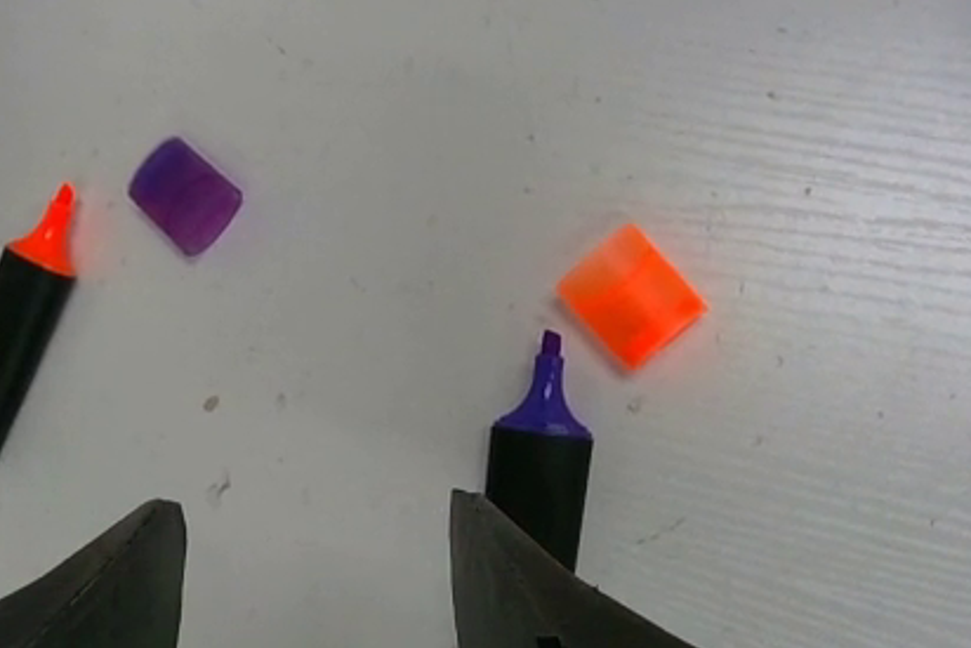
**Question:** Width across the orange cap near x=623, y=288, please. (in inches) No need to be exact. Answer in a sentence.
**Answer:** To fit around the orange cap near x=623, y=288, the fingers should spread 1 in.

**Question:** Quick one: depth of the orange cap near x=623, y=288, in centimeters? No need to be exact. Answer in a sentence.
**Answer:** The distance from the camera to the orange cap near x=623, y=288 is 24 cm.

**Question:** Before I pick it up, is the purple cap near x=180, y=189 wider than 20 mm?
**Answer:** Yes.

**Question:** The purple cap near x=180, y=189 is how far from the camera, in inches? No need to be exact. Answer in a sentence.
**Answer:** The distance from the camera to the purple cap near x=180, y=189 is 11 in.

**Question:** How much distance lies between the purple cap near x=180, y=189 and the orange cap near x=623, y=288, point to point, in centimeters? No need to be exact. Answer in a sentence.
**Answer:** The distance separating the purple cap near x=180, y=189 and the orange cap near x=623, y=288 is roughly 14 cm.

